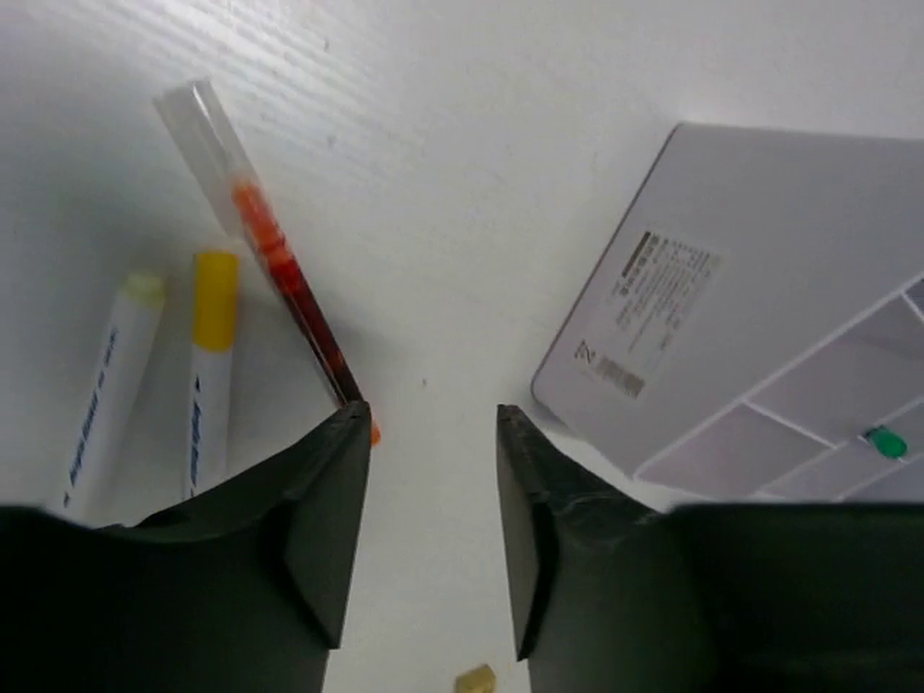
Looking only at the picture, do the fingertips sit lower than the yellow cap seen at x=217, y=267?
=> yes
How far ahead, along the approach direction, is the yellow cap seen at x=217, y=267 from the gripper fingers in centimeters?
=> 4.9 cm
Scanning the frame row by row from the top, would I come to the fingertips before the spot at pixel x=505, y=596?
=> yes
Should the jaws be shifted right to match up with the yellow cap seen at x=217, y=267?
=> no
